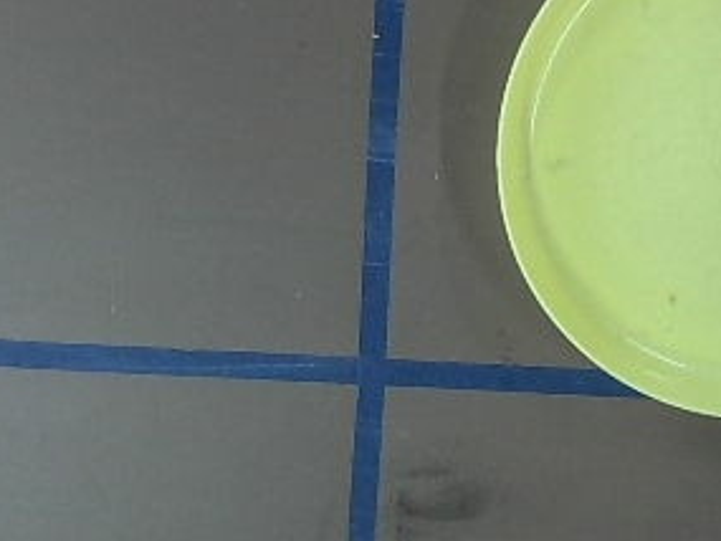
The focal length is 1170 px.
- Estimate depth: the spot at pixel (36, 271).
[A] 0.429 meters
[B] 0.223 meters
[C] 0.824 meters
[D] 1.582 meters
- [A] 0.429 meters
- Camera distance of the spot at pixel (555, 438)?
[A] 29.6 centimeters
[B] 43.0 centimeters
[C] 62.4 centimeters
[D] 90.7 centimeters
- [B] 43.0 centimeters
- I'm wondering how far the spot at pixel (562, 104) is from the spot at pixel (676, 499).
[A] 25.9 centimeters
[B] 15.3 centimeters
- [B] 15.3 centimeters
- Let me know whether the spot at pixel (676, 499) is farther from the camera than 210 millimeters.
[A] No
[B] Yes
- [B] Yes
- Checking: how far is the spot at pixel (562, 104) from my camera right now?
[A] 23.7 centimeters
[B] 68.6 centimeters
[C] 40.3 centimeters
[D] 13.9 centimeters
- [C] 40.3 centimeters
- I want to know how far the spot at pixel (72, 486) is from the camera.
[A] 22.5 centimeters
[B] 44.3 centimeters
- [B] 44.3 centimeters
